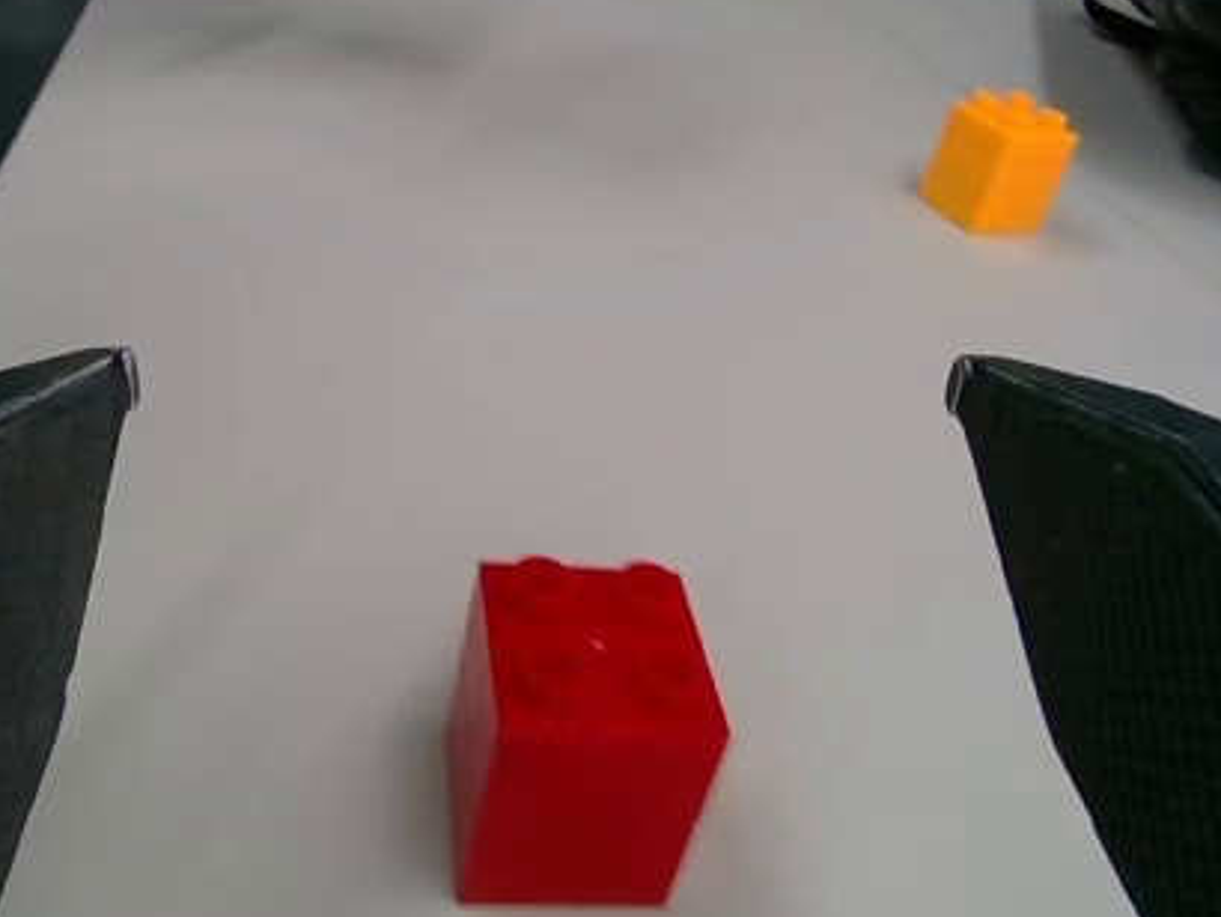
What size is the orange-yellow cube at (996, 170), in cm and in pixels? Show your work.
Real size ≈ 5.2 cm
Endpoints: (970, 231), (1029, 97)
Size in pixels = √((1029 − 970)² + (231 − 97)²) = 146 px
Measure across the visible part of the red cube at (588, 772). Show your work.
Real size ≈ 4.8 cm
Endpoints: (588, 570), (588, 903)
Size in pixels = 903 − 570 = 333 px
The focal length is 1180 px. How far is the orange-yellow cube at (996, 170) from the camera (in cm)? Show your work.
Distance = focal length × real size ÷ size in pixels = 1180 × 5.2 ÷ 146 = 42.0 cm
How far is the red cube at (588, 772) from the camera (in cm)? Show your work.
Distance = focal length × real size ÷ size in pixels = 1180 × 4.8 ÷ 333 = 17.0 cm
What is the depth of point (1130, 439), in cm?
7.7
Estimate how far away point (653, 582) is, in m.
0.176
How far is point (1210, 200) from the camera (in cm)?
48.3
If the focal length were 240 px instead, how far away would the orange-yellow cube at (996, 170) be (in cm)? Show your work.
Distance = focal length × real size ÷ size in pixels = 240 × 5.2 ÷ 146 = 8.5 cm
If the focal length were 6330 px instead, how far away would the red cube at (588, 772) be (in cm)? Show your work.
Distance = focal length × real size ÷ size in pixels = 6330 × 4.8 ÷ 333 = 91.2 cm
